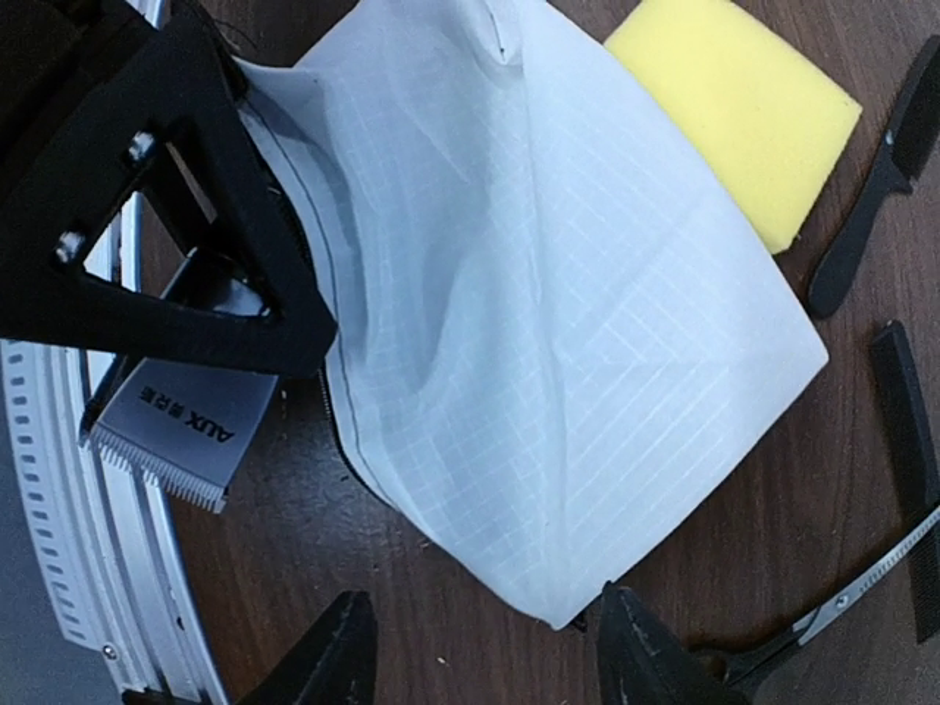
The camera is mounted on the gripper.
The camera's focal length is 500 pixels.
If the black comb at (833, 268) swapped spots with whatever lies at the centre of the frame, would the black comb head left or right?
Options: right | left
left
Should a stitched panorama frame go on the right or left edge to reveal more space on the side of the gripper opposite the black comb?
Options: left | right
left
